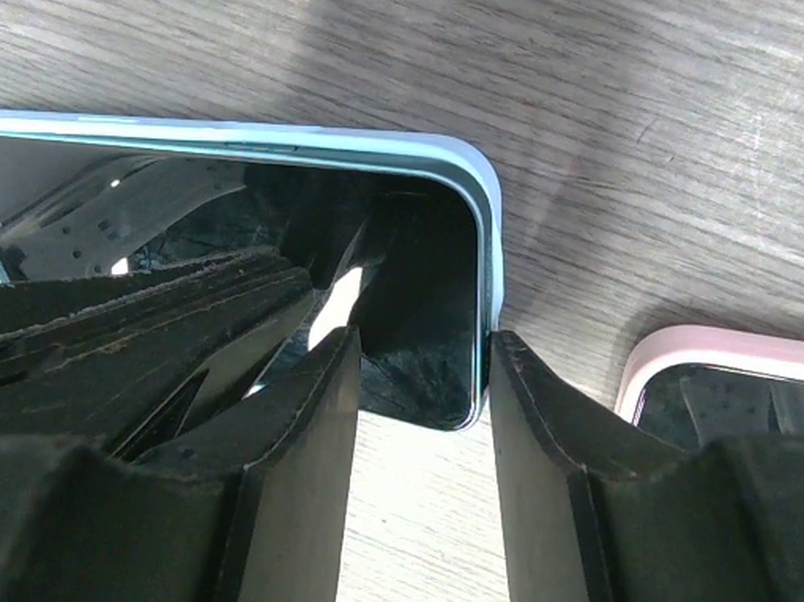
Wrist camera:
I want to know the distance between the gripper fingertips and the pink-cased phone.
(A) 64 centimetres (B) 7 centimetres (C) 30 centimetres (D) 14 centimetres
B
